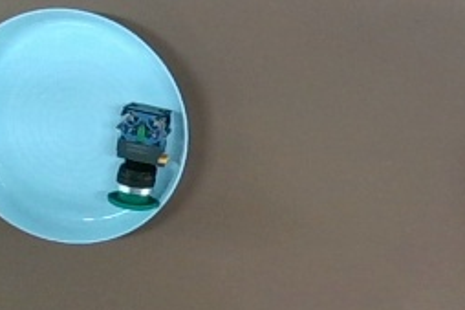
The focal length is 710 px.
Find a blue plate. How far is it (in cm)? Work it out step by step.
Position in the image: (43, 88)
Edge pixels: (68, 10), (68, 243)
Apparent size = 243 − 10 = 233 px
Real size ≈ 18.3 cm
Distance = focal length × real size ÷ apparent size = 710 × 18.3 ÷ 233 = 55.8 cm
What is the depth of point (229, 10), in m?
0.538
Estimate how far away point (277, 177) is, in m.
0.570
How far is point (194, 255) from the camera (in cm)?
58.8
